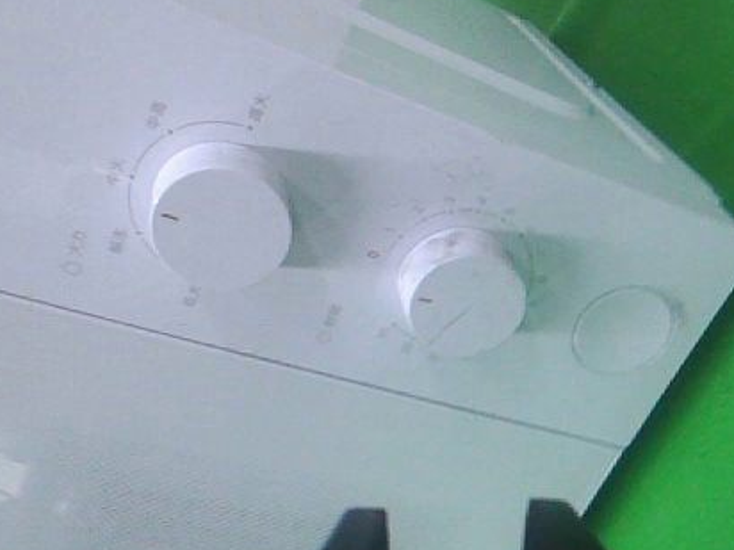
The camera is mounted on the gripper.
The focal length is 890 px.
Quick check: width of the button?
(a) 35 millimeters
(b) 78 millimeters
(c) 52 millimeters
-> a
